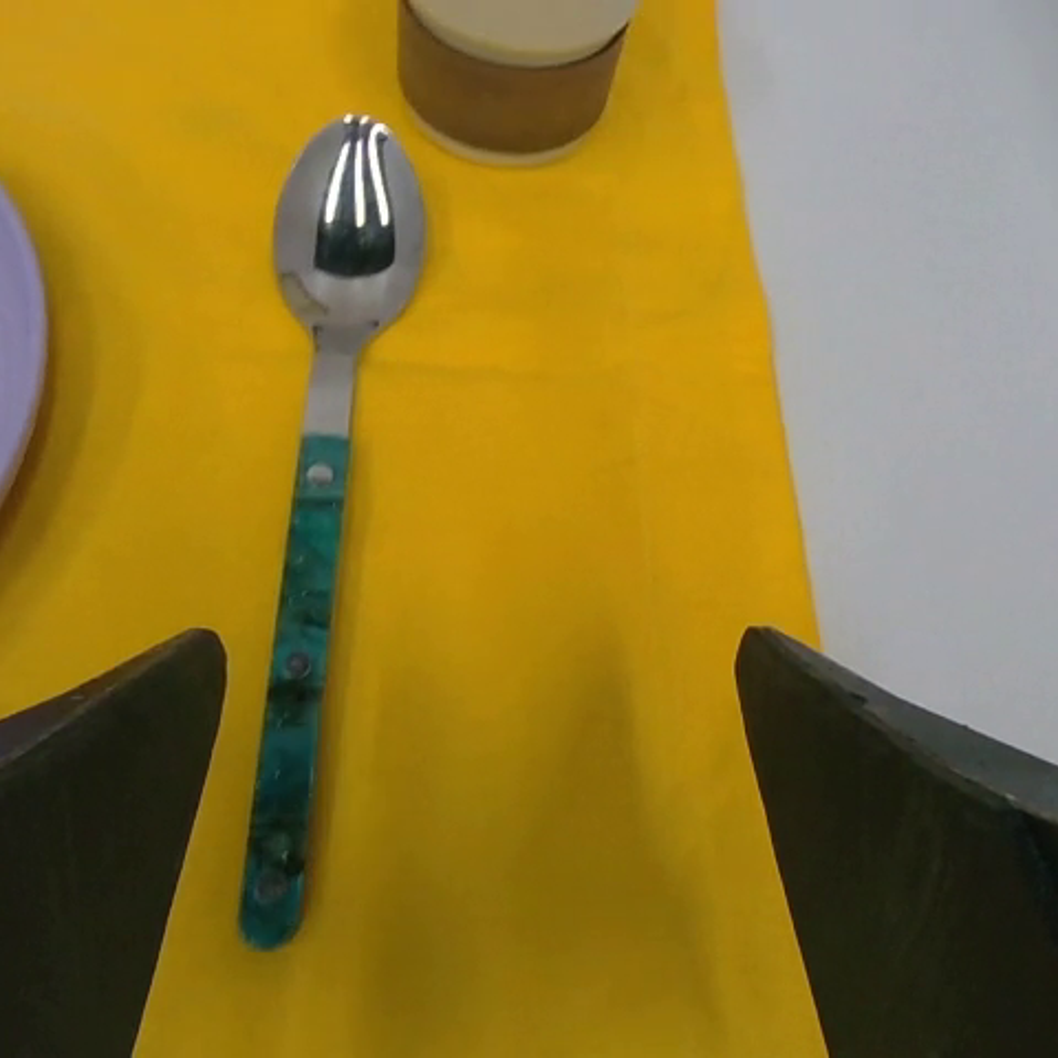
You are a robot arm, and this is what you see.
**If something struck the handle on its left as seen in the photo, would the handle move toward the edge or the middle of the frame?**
the middle

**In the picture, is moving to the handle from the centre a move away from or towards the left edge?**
towards

